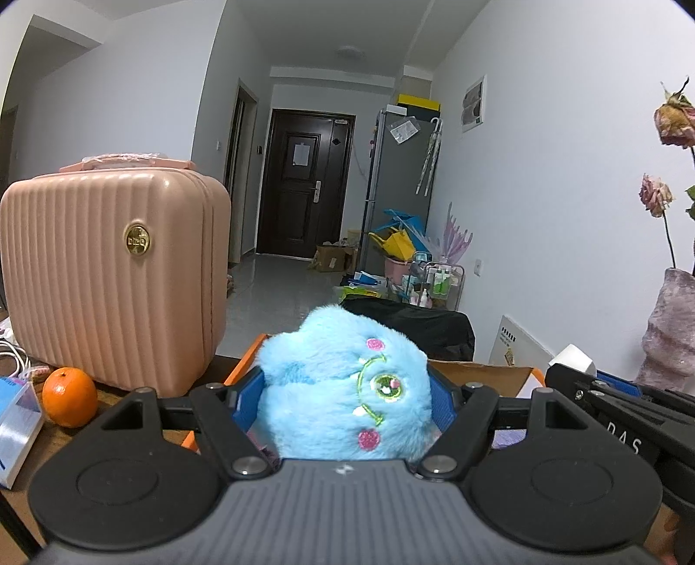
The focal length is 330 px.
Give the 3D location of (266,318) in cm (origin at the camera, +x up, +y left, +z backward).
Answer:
(-22.0, 62.6, -250.5)

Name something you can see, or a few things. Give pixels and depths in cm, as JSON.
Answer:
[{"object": "blue plush toy", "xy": [347, 387], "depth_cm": 11.9}]

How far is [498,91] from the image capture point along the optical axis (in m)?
1.421

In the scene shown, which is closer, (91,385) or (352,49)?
(91,385)

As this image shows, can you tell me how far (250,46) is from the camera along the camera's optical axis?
264.7 cm

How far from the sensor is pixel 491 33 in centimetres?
142.6

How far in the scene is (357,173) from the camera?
4349mm

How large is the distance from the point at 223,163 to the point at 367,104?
7.540 ft

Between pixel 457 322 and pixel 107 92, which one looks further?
pixel 107 92

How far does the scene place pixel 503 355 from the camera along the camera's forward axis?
124.9 cm

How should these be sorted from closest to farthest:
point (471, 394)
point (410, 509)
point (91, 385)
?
point (410, 509) → point (471, 394) → point (91, 385)

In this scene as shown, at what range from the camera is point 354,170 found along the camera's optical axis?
4332 millimetres

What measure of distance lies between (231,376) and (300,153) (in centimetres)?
448.7

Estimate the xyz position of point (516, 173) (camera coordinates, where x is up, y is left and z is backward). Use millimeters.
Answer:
(546, -794, -1296)

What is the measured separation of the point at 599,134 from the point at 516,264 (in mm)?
686

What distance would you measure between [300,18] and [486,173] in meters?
2.408

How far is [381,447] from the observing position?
10.9 centimetres

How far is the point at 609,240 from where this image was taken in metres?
0.710
